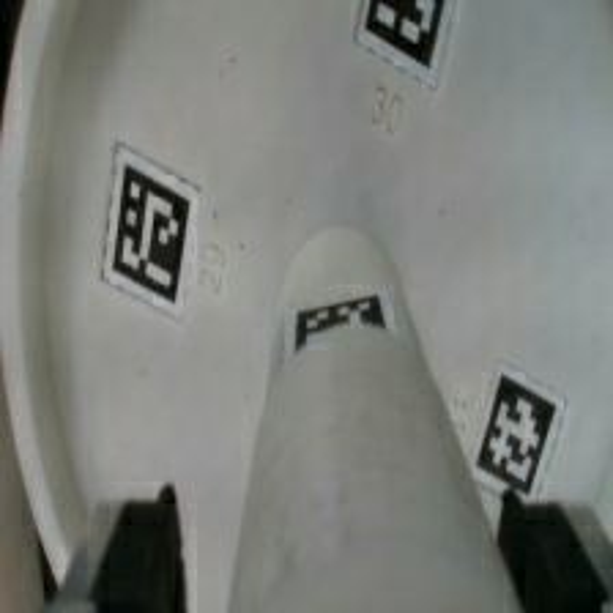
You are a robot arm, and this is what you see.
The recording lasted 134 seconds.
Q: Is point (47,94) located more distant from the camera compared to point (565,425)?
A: no
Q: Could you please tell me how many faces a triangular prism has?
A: A triangular prism has five faces.
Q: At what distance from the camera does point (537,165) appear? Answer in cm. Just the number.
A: 13.0
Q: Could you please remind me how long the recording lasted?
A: The recording lasted 134 seconds.
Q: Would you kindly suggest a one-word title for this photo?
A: Markers
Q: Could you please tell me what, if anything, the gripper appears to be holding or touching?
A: The gripper's dark fingers appear to be on either side of a white, tapered piece with a rounded end, though contact isn't clear.
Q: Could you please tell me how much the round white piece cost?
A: Can't tell from the photo.
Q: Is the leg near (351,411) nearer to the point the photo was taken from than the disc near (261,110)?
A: yes
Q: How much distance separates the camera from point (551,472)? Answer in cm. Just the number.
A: 14.7
